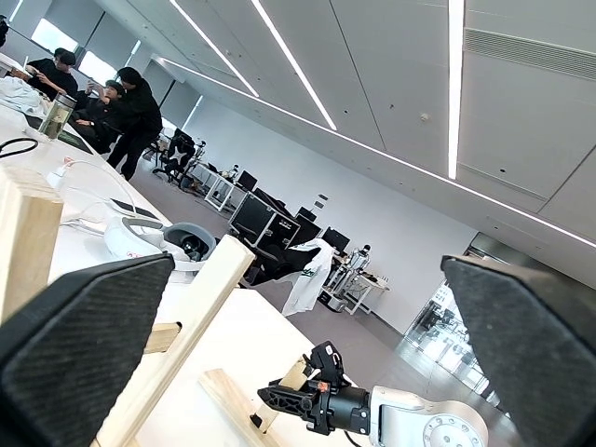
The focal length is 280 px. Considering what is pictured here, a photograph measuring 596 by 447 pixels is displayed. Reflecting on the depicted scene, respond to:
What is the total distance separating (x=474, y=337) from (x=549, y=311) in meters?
0.023

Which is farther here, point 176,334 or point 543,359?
point 176,334

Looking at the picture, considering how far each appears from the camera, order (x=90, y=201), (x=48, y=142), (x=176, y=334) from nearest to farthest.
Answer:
(x=176, y=334) → (x=90, y=201) → (x=48, y=142)

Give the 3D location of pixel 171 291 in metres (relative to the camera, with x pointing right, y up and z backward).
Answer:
(-0.289, -0.105, -0.615)

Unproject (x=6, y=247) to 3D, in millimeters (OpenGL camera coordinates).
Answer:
(-141, -2, -132)

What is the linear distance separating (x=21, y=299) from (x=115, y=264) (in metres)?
0.124

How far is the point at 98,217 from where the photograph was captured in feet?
2.379

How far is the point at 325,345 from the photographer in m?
0.357

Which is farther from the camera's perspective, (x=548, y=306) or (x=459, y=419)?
(x=459, y=419)

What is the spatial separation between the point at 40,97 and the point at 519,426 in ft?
6.443

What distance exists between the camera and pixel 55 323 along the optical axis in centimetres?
4.9

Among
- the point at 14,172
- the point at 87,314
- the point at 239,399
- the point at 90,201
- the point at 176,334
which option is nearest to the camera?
the point at 87,314

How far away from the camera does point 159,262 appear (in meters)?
0.080

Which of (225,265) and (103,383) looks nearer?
(103,383)

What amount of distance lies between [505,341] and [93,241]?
2.474ft

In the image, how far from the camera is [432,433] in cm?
28.3

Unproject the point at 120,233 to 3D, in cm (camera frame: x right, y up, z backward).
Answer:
(-38.2, 2.2, -58.8)

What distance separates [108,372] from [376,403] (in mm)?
315

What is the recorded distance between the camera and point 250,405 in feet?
1.430

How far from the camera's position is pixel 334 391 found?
0.340m

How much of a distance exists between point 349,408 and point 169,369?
20.1cm

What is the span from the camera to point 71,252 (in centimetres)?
53.1

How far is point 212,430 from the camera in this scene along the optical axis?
0.361 m
